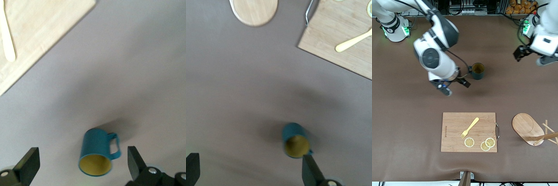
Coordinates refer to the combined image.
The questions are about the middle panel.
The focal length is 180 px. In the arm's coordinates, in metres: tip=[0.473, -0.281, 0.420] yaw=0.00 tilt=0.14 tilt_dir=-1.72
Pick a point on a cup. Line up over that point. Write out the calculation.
Cup: pixel (296, 141)
Spot straight below the gripper: (261, 87)
Offset right in the image ≈ 0.113 m
Offset up in the image ≈ -0.179 m
Image right, in the arm's axes = (cos(yaw), sin(yaw)) = (cos(0.00), sin(0.00)) = (1.000, 0.000)
Image up, in the arm's axes = (-sin(yaw), cos(yaw)) = (0.000, 1.000)
Move = offset right · image right + offset up · image up = 0.113 · (1.000, 0.000) + (-0.179) · (0.000, 1.000) = (0.113, -0.179) m
Target = tip + move = (0.473, -0.281) + (0.113, -0.179) = (0.586, -0.460) m
Distance to move = √(0.113² + (-0.179)²) = 0.212 m
Lined up already (within 0.02 m)? 0.212 ≥ 0.02, so no
